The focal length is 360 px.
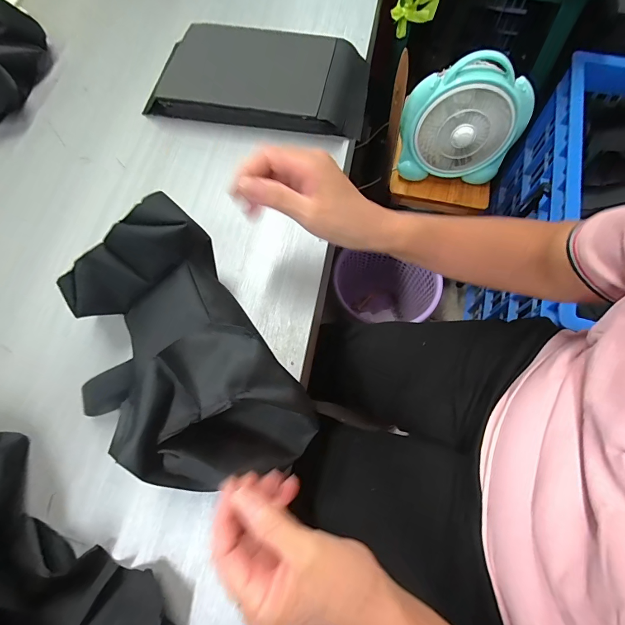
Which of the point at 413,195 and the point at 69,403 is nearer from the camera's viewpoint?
the point at 69,403

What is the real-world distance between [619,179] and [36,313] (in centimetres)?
98.4

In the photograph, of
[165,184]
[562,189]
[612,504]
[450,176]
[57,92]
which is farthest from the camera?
[450,176]

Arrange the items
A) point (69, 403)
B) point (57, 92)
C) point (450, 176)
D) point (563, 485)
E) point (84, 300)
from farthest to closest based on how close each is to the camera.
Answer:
point (450, 176) > point (57, 92) > point (69, 403) > point (84, 300) > point (563, 485)

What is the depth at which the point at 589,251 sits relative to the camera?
0.979ft

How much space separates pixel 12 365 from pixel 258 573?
339 millimetres

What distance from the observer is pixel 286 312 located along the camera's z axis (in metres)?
0.394

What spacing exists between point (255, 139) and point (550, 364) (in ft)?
1.467

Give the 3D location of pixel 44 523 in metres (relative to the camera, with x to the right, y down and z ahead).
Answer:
(-0.242, 0.190, 0.321)

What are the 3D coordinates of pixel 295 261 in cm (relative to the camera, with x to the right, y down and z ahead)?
(-1.9, -6.0, 41.9)

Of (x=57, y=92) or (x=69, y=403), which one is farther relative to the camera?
(x=57, y=92)

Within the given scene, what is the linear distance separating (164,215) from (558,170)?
0.740 meters

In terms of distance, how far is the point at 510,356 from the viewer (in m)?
0.424

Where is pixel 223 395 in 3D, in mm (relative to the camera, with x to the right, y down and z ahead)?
(-72, 68, 289)

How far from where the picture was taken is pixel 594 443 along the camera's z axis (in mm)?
257

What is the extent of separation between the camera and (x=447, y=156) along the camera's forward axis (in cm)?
75.2

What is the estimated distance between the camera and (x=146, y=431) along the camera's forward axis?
0.277 meters

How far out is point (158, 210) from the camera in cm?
28.6

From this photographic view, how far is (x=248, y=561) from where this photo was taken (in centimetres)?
23.5

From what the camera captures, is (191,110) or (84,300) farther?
(191,110)

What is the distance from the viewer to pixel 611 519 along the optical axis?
228 millimetres

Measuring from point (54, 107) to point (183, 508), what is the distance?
1.863 feet

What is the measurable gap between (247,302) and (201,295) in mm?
83
